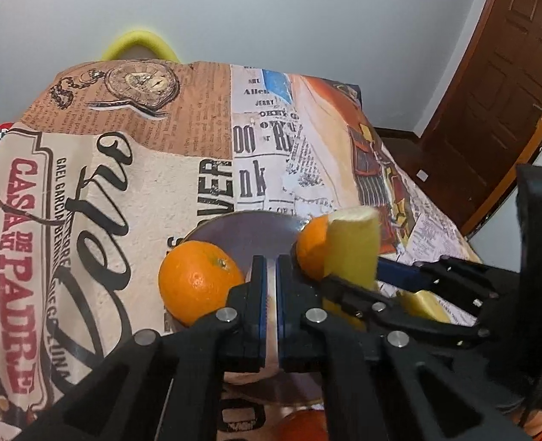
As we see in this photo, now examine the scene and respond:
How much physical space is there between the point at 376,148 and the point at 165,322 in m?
0.457

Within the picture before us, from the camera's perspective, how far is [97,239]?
7.84 inches

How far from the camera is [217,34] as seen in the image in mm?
926

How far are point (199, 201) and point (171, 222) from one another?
0.042 metres

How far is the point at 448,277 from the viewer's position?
0.143 metres

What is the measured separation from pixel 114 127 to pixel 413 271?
0.344m

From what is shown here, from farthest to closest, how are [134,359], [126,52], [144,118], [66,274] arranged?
[126,52]
[144,118]
[66,274]
[134,359]

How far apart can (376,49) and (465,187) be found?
120.6 centimetres

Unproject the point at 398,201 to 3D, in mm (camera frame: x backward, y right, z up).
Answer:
(-365, 192, 25)

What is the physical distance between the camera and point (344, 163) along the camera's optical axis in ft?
1.212

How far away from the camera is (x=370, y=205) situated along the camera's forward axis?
0.347m

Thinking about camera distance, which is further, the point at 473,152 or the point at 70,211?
the point at 473,152

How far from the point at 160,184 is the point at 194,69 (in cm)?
28.4

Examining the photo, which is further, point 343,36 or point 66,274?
point 343,36

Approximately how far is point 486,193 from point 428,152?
24.76 inches

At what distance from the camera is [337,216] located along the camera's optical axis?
16.1cm

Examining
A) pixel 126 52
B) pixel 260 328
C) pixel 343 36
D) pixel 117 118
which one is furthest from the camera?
pixel 343 36

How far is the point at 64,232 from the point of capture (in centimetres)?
18.8

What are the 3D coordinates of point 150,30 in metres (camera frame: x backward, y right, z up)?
(-0.799, -0.514, 0.774)

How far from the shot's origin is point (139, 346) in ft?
0.205

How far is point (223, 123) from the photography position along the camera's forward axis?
369 mm

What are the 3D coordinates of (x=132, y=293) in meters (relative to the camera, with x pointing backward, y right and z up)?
(-0.191, -0.113, -0.062)

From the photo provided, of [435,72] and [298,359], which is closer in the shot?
[298,359]
